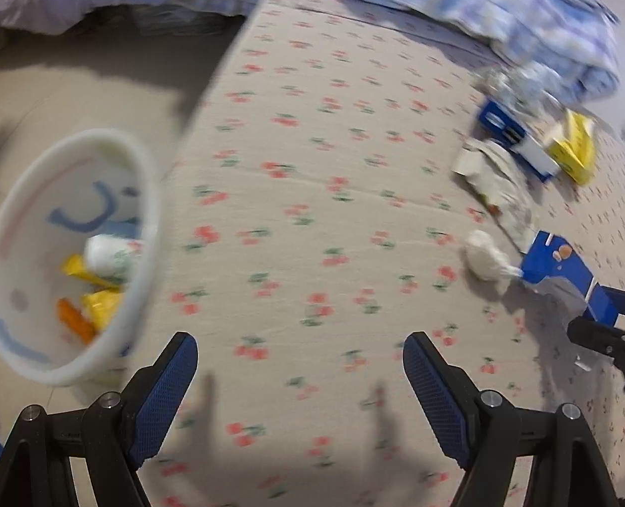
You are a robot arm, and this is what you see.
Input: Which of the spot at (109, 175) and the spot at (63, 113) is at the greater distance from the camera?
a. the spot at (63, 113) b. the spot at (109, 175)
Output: a. the spot at (63, 113)
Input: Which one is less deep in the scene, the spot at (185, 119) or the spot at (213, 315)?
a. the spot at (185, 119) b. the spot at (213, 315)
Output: b. the spot at (213, 315)
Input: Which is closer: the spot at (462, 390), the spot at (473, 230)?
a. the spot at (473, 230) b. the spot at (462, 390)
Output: b. the spot at (462, 390)
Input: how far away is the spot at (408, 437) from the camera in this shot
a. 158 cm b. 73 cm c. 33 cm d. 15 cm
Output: d. 15 cm
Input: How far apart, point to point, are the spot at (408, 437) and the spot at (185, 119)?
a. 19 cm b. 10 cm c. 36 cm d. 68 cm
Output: d. 68 cm
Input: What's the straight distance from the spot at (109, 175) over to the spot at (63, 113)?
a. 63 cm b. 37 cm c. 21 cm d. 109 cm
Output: a. 63 cm
